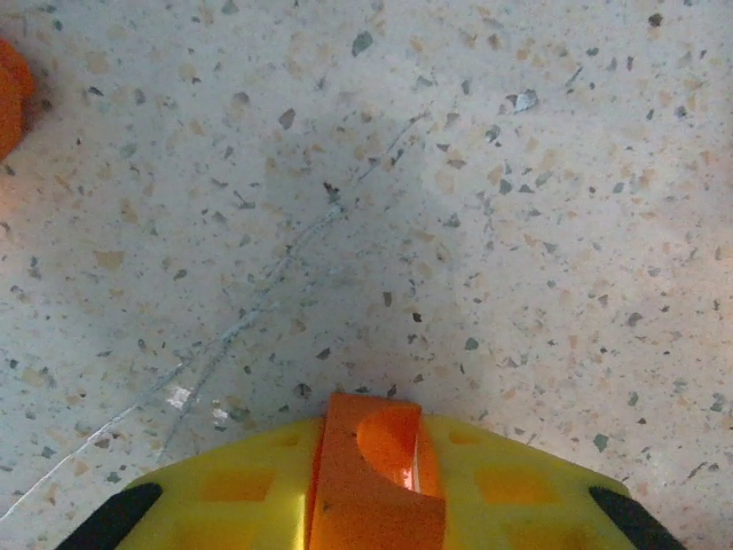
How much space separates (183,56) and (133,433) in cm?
7.5

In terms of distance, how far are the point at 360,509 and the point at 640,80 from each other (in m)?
0.089

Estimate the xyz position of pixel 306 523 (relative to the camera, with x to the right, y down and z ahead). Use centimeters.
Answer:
(-0.9, 3.6, 6.4)

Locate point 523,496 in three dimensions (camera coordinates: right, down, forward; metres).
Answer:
(0.025, 0.035, 0.070)

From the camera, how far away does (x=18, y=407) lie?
0.294ft

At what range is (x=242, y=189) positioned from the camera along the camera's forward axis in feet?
0.273

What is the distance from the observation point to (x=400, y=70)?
8.0 centimetres

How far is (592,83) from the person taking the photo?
0.271ft

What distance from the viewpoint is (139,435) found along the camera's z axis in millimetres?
92

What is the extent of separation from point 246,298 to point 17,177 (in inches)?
1.84

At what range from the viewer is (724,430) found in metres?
0.099

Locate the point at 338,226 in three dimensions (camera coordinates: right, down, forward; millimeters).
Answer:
(-5, -9, 86)

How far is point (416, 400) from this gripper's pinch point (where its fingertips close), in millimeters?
12

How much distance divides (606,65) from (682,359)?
0.063 meters

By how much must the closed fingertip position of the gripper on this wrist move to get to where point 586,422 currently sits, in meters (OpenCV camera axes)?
(0.047, -0.002, 0.004)

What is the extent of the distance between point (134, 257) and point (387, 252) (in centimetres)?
4.9

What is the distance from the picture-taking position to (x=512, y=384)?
0.309ft

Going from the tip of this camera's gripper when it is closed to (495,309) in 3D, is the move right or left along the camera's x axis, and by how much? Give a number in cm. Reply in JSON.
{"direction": "right", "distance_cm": 2.5}

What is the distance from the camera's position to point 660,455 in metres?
0.100

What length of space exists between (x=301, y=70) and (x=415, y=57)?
0.021 metres

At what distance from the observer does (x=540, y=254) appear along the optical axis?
89 mm
